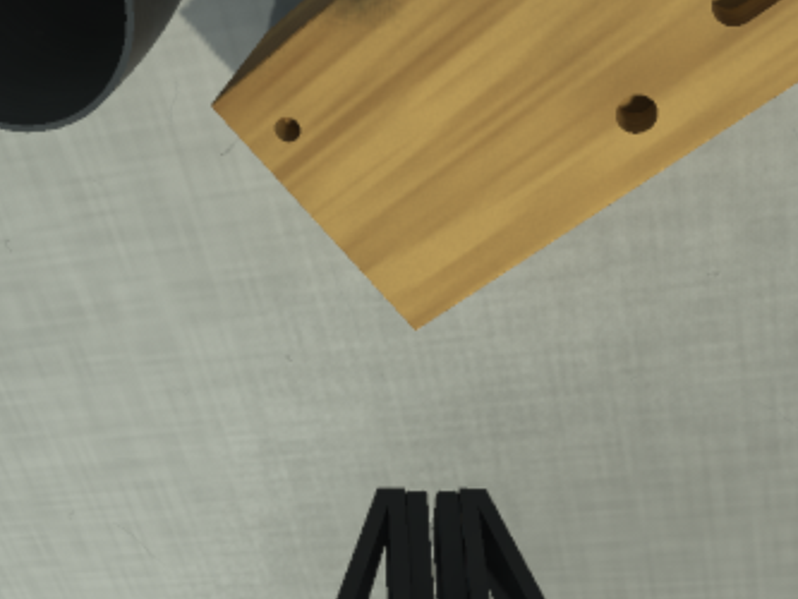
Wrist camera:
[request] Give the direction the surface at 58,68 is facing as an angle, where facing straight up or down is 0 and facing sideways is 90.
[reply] About 86°
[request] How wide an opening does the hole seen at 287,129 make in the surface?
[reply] About 6 mm
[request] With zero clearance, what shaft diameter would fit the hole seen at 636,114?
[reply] About 9 mm
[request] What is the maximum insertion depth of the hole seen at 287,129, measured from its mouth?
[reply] About 9 mm
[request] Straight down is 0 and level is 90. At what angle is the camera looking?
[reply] About 31°
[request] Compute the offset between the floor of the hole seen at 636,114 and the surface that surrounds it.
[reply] About 12 mm
